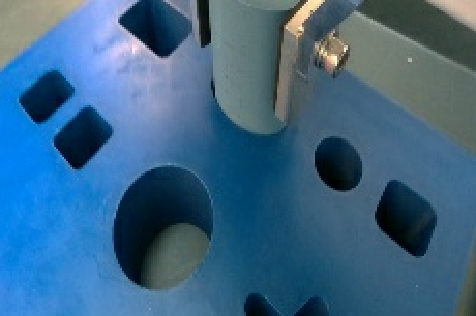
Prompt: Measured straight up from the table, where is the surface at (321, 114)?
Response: 4.8 cm

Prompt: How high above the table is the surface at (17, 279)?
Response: 4.7 cm

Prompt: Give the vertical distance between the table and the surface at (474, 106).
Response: 0.0 cm

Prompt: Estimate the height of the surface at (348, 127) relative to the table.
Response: 4.8 cm

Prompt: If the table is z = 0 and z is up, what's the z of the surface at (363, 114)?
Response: 4.9 cm

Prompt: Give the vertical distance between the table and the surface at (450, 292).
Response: 4.7 cm

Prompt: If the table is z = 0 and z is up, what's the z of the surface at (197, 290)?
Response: 4.8 cm

